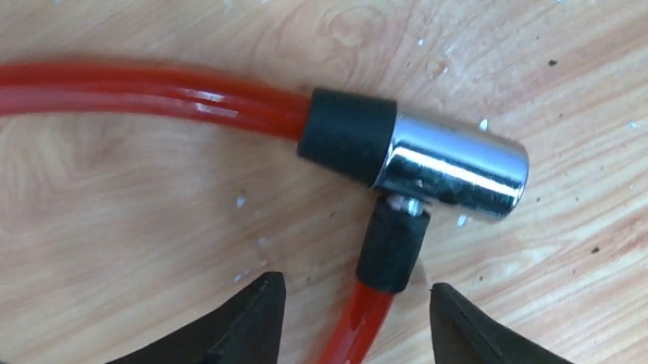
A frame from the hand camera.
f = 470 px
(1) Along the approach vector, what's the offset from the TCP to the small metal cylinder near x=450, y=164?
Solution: I'd say 1.0 cm.
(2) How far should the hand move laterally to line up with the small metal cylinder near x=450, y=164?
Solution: Just about 2.4 cm right.
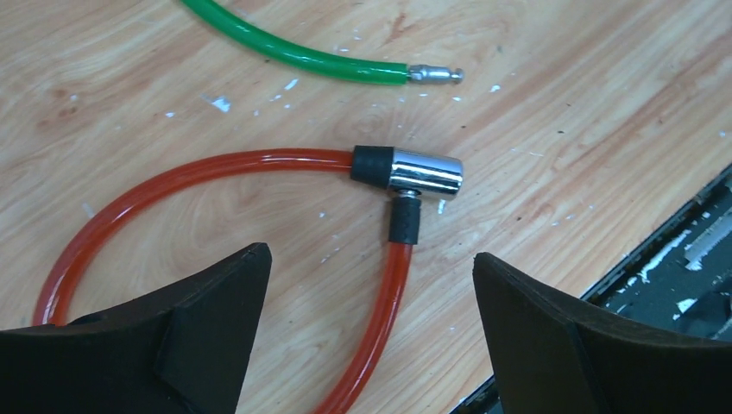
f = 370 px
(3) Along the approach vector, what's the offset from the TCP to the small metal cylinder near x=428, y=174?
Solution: I'd say 6.3 cm.
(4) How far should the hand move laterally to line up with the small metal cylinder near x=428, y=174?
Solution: Just about 3.0 cm right.
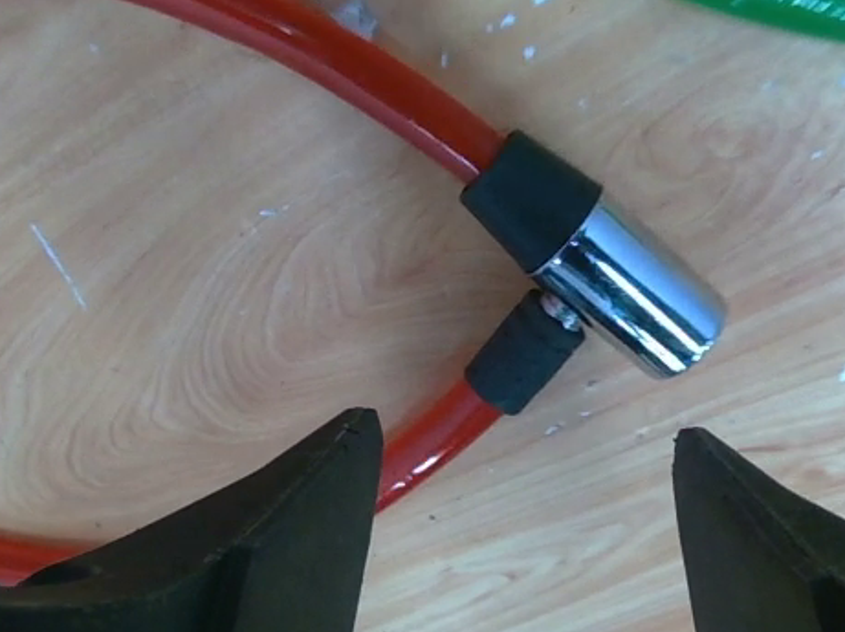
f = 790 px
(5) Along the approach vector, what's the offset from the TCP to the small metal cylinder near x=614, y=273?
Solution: I'd say 3.2 cm.
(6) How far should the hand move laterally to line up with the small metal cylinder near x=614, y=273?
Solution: Just about 1.8 cm right.
